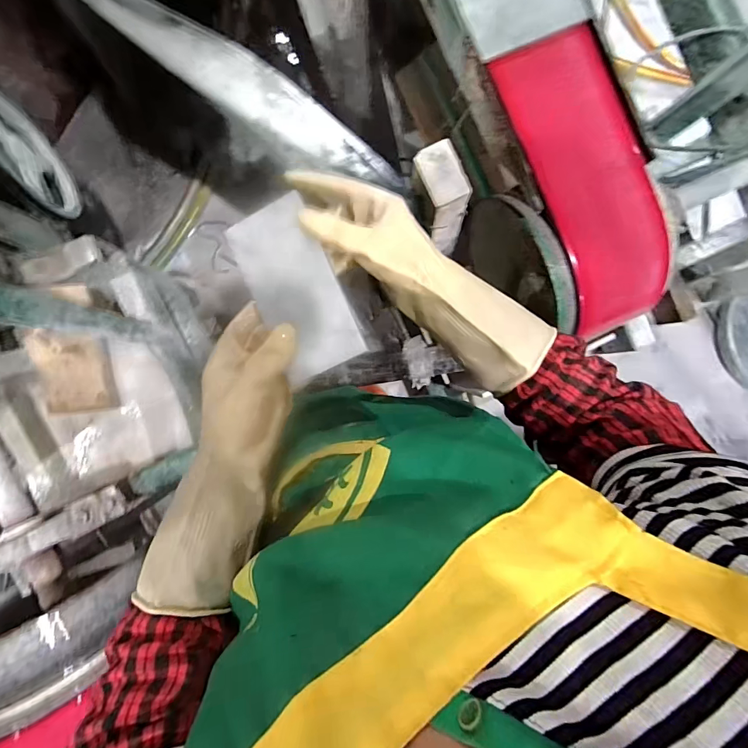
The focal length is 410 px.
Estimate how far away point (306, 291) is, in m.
0.350
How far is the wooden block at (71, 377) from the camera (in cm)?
78.3
